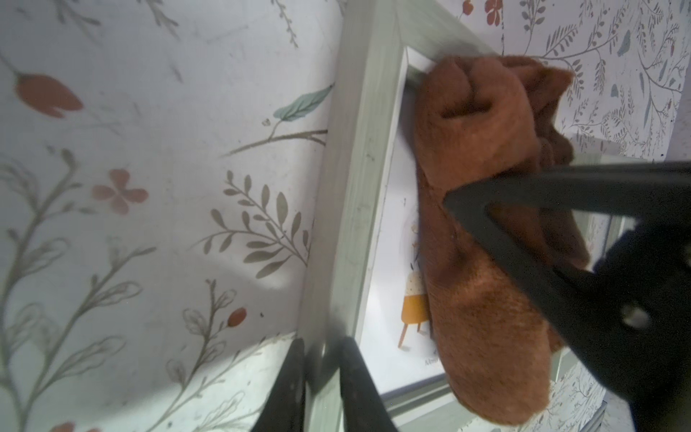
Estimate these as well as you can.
Less than 5 in from the camera: is that where the spot at pixel (352, 269) is?
1: Yes 2: No

1

Given the spot at pixel (410, 390) and the spot at pixel (274, 90), return the one farther from the camera.
1: the spot at pixel (410, 390) 2: the spot at pixel (274, 90)

1

the depth at the spot at pixel (296, 341)?
1: 3 in 2: 2 in

1

Seen from the camera, which is farther off, the spot at pixel (105, 277) or the spot at pixel (467, 216)?
1: the spot at pixel (105, 277) 2: the spot at pixel (467, 216)

2

distance from the spot at pixel (274, 90) to the spot at pixel (296, 341)?
1: 7 in 2: 3 in

2

Tell me the distance between the spot at pixel (352, 269) and the spot at pixel (410, 390).
1: 15 in 2: 6 in 3: 4 in 4: 10 in

3

Find out if the spot at pixel (90, 36) is farther than 2 in from the camera
1: No 2: Yes

2

